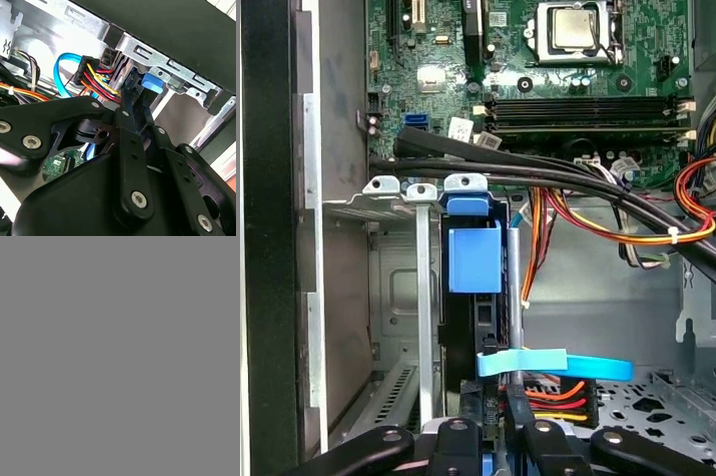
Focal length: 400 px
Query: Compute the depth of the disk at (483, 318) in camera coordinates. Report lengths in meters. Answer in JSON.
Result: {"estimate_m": 0.164}
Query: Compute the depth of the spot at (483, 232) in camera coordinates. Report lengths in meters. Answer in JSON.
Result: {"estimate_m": 0.160}
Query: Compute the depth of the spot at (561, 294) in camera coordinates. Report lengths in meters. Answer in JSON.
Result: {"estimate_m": 0.316}
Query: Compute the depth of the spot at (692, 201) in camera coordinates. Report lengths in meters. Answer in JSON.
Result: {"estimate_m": 0.282}
